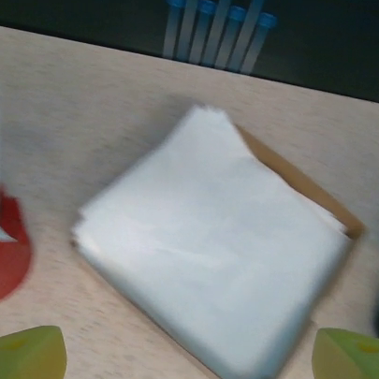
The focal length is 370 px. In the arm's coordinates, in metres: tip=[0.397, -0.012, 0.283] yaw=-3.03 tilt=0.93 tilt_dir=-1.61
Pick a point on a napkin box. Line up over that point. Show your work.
Napkin box: pixel (211, 245)
Going straight down, the gripper lands at: (131, 373)
Gap right in the image ≈ 0.071 m
Gap up in the image ≈ 0.119 m
Image right, in the arm's axes = (cos(yaw), sin(yaw)) = (cos(-3.03), sin(-3.03)) = (-0.994, -0.111)
Image up, in the arm's axes = (-sin(yaw), cos(yaw)) = (0.111, -0.994)
Move = gap right × image right + gap up × image up = 0.071 × (-0.994, -0.111) + 0.119 × (0.111, -0.994) = (-0.057, -0.126) m
Target = tip + move = (0.397, -0.012) + (-0.057, -0.126) = (0.340, -0.138) m
Length of the move = √((-0.057)² + (-0.126)²) = 0.138 m
Lined up already (within 0.02 m)? 0.138 ≥ 0.02, so no
